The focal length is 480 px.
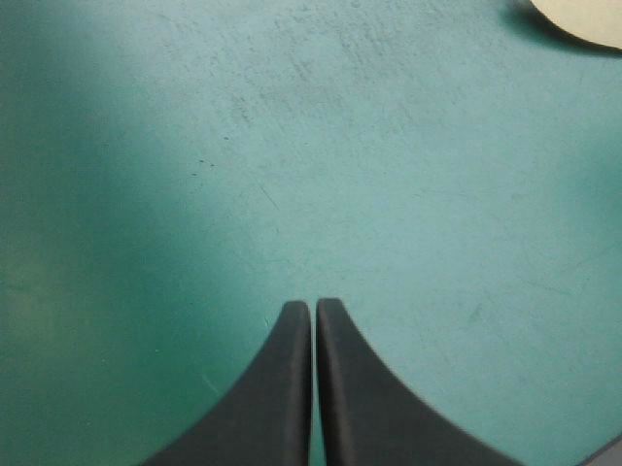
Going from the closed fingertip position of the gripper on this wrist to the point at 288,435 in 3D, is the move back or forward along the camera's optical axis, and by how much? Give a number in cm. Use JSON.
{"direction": "back", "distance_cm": 5.5}

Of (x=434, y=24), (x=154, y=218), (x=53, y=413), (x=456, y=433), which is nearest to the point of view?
(x=456, y=433)

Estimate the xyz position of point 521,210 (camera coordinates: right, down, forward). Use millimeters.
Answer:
(163, 1, 368)

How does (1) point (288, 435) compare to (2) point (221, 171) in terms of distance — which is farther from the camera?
(2) point (221, 171)

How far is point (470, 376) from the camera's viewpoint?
1.042 ft

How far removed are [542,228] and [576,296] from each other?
0.053 metres

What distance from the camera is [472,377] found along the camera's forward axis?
12.49 inches

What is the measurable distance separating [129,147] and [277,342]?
0.368 meters

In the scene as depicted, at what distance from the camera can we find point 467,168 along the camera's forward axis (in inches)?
15.27

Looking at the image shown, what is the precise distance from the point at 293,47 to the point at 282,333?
0.407m

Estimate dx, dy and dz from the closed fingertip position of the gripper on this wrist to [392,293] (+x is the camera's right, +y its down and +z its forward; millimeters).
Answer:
(60, 30, 226)

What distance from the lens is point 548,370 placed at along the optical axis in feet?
1.035

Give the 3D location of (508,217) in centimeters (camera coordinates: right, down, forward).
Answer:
(15.3, 0.7, 36.6)

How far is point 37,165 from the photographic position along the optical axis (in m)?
0.418

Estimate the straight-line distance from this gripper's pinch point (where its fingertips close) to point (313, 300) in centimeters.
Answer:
23.1

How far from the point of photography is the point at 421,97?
1.391ft

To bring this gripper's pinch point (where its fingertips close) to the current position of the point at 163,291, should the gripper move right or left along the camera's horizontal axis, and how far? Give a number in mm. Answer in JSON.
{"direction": "left", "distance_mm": 108}

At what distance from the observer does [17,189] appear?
0.409 meters

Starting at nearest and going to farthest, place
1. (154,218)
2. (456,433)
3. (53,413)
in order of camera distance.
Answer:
(456,433) < (53,413) < (154,218)

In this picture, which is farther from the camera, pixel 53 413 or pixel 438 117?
pixel 438 117

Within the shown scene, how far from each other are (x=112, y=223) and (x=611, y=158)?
0.399 m

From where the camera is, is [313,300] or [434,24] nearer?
[313,300]

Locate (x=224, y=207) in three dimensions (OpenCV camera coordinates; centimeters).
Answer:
(-6.6, -0.1, 38.8)

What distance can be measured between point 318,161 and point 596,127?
0.228 metres

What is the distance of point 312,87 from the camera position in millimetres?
438

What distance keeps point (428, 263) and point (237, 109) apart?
0.215 m

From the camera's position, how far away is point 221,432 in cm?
6.6
